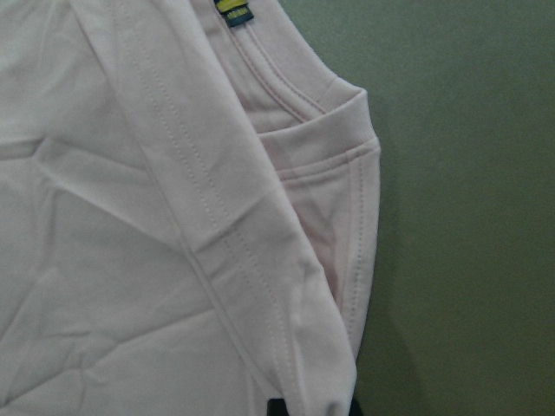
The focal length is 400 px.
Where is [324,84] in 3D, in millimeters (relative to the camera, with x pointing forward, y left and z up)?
(160, -18, 49)

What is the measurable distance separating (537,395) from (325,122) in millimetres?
127

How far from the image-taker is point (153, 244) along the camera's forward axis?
160 millimetres

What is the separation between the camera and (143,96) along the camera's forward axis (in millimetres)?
163

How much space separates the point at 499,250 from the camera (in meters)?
0.150

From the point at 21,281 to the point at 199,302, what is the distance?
75mm

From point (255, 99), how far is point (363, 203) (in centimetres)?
6.0

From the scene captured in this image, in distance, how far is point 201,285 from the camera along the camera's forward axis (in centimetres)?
15.7

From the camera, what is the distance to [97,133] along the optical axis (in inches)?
6.49

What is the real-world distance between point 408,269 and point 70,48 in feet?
0.540

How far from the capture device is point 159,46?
163 millimetres

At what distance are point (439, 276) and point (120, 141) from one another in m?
0.136

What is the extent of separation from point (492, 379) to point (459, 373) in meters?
0.012

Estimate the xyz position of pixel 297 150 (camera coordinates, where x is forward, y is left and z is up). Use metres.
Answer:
(0.158, -0.007, 0.022)

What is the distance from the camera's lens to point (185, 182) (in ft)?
0.525

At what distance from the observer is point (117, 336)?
15.8cm

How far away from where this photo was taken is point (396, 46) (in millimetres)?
160

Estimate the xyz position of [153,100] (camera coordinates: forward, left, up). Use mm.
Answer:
(162, 50, 43)
